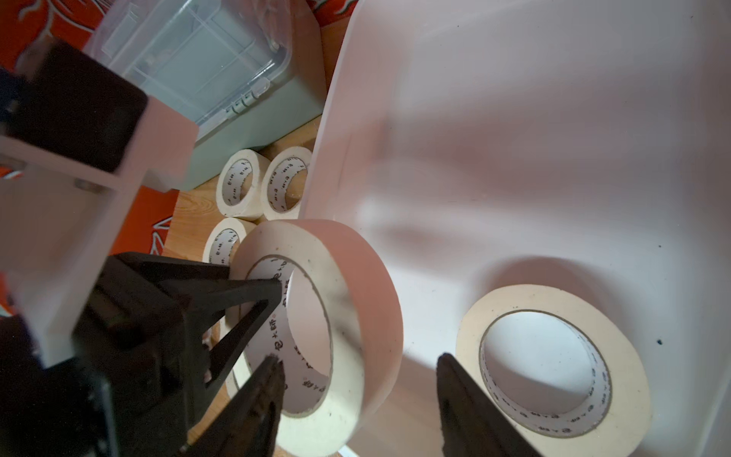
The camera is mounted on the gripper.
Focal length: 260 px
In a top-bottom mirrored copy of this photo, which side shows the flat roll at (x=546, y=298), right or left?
right
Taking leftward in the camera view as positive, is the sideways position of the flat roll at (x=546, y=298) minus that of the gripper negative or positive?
negative
